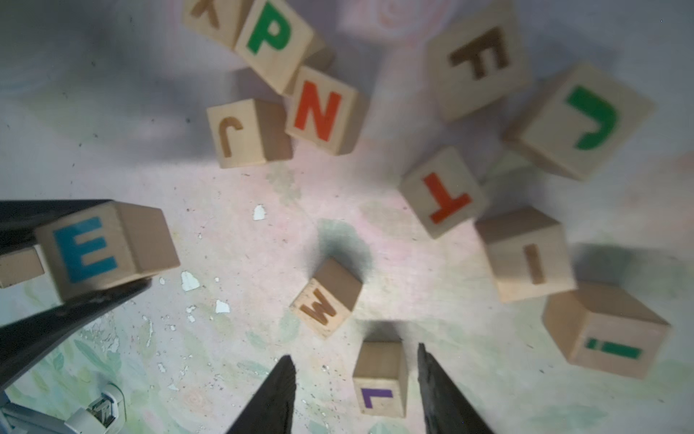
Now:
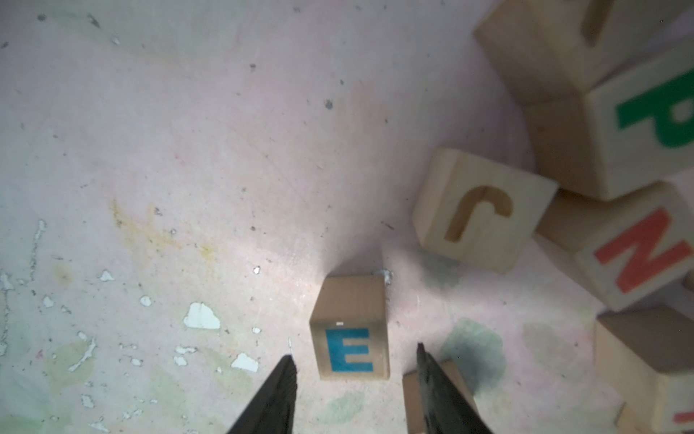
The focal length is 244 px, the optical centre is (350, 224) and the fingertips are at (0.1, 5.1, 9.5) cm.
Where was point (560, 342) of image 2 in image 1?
[392, 211]
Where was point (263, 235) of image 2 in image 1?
[194, 212]
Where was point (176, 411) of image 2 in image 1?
[204, 360]
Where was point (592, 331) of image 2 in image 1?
[403, 192]
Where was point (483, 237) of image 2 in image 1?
[240, 146]
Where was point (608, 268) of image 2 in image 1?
[308, 130]
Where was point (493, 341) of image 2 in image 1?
[348, 230]
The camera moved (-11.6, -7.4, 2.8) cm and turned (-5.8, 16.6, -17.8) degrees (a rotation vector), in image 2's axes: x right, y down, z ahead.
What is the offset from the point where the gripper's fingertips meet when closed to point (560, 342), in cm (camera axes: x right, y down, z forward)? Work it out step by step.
Match in image 1: (392, 211)
Lens distortion: small
Without the rotation = (392, 211) rotated by (5.8, -16.6, 17.8) degrees = (328, 189)
Disparity in x = 328 − 560 = -232 px
Pixels from centre = 328 − 350 = -22 px
Depth = (focal length × move right − pixels from centre × move ahead) / disparity = (244 × (-11.6) − (-22) × 2.8) / (-232) = (-2830.4 − (-61.6)) / (-232) = -2768.8 / (-232) = 11.9 cm
Right of the camera ≈ 10.2 cm
Down from the camera ≈ 5.4 cm
From the fingertips = (right, down, depth) − fingertips = (10.2, 5.4, 11.9) − (0.1, 5.1, 9.5) = (10.1, 0.3, 2.4) cm
Is that point where the fingertips would close? no
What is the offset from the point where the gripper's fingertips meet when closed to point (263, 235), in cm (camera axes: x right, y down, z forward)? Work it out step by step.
Match in image 1: (194, 212)
Lens distortion: small
Without the rotation = (194, 212) rotated by (5.8, -16.6, 17.8) degrees = (83, 105)
Disparity in x = 83 − 263 = -180 px
Pixels from centre = 83 − 350 = -267 px
Depth = (focal length × move right − pixels from centre × move ahead) / disparity = (244 × (-11.6) − (-267) × 2.8) / (-180) = (-2830.4 − (-747.6)) / (-180) = -2082.8 / (-180) = 11.6 cm
Right of the camera = (x − centre x) × depth / focal length = (263 − 350) × 11.6 / 244 = -4.1 cm
Down from the camera = (y − centre y) × depth / focal length = (235 − 224) × 11.6 / 244 = 0.5 cm
From the fingertips = (right, down, depth) − fingertips = (-4.1, 0.5, 11.6) − (0.1, 5.1, 9.5) = (-4.2, -4.6, 2.1) cm
Is that point where the fingertips would close? no
